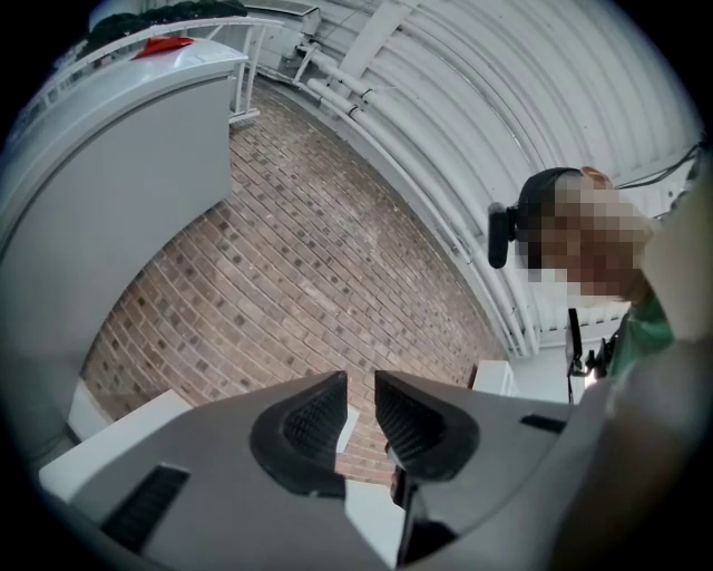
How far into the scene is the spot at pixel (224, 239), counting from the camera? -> Its depth is about 604 mm.
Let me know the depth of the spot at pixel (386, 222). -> The camera is 1112 mm from the spot at pixel (386, 222).
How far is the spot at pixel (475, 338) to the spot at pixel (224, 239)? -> They're about 2052 mm apart.
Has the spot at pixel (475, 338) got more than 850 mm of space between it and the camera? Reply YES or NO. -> YES
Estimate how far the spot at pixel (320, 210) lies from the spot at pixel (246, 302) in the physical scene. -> Around 610 mm.
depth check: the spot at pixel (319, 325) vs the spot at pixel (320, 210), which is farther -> That's the spot at pixel (320, 210).
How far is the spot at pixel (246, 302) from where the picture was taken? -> It's 610 mm away.
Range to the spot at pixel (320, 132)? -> I'd say 1028 mm.
